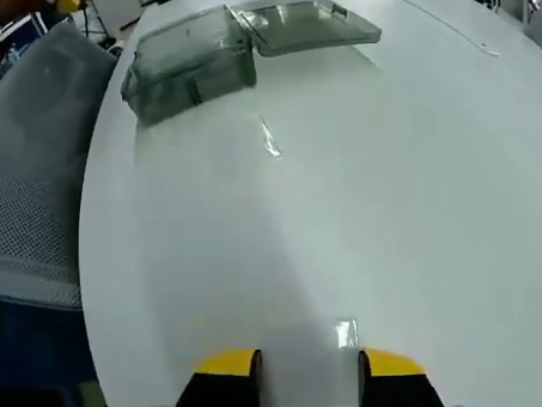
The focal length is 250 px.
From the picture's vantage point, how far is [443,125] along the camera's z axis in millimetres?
170

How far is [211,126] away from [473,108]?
0.814 feet

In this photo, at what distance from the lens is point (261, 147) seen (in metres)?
0.177

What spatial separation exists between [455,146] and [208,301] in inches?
8.24

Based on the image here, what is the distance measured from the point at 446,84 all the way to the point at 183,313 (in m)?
0.310

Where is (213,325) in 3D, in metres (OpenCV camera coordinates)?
(-0.033, 0.065, 0.125)

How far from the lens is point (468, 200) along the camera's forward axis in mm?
136

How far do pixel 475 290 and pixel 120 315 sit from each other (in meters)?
0.229

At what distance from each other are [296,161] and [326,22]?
0.670ft

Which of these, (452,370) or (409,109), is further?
(409,109)

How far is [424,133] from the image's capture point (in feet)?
0.548

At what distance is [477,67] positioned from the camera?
21.9 centimetres

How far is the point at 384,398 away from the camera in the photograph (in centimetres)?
5.6

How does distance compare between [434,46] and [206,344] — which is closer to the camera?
[206,344]

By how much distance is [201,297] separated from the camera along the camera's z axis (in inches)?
5.25

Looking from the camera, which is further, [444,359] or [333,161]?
[333,161]

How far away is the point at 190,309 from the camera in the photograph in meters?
0.131

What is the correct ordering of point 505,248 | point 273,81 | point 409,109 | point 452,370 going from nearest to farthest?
point 452,370 < point 505,248 < point 409,109 < point 273,81

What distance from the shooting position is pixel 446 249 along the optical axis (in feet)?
0.406

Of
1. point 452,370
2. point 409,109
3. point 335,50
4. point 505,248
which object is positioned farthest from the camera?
point 335,50

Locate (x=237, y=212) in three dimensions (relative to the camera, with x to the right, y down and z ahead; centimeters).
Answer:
(-2.1, 0.5, 15.5)

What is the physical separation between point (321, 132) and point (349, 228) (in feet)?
0.251

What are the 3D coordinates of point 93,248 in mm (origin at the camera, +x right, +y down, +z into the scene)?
(-142, 29, 162)
